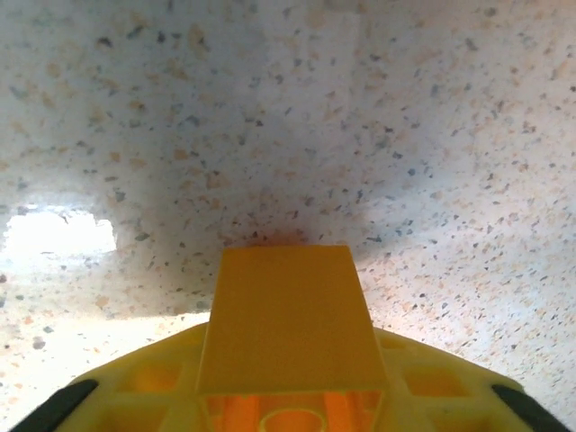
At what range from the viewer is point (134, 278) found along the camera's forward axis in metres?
0.089

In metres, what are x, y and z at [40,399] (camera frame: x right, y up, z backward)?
(-0.072, -0.054, -0.101)

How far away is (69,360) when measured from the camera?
9.7 cm

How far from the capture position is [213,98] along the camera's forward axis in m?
0.073

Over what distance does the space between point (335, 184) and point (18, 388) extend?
10.4 cm

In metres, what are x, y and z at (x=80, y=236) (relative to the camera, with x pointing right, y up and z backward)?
(-0.048, -0.005, -0.080)

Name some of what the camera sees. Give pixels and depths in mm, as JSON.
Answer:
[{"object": "yellow sloped plastic brick", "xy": [283, 324], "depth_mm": 71}, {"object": "speckled table", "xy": [432, 135], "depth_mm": 93}]

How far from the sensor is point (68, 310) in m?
0.089

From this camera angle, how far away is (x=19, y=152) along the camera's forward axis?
0.222 ft

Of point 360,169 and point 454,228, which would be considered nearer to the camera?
point 360,169

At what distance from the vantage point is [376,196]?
0.098 m

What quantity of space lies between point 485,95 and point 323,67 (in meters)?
0.047

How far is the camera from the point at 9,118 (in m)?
0.064

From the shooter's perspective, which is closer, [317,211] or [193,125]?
[193,125]

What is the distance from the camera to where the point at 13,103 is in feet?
0.209

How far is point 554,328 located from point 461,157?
0.428 feet

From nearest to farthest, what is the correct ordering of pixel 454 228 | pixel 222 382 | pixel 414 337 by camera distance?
1. pixel 222 382
2. pixel 454 228
3. pixel 414 337

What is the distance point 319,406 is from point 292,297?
2.2cm
